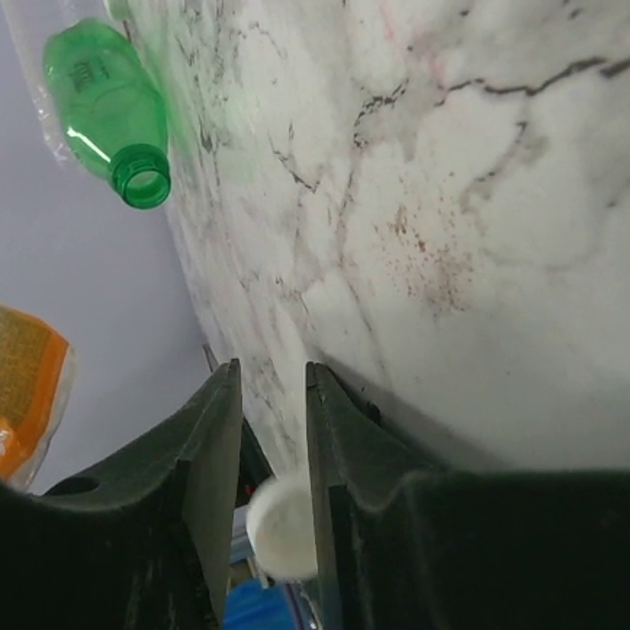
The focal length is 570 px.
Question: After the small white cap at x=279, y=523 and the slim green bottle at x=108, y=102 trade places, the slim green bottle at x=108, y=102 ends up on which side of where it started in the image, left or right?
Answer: Right.

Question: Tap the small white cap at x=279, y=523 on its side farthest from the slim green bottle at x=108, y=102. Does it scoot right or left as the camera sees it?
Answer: Left.

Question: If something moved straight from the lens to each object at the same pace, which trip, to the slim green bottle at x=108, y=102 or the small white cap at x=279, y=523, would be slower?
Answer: The slim green bottle.

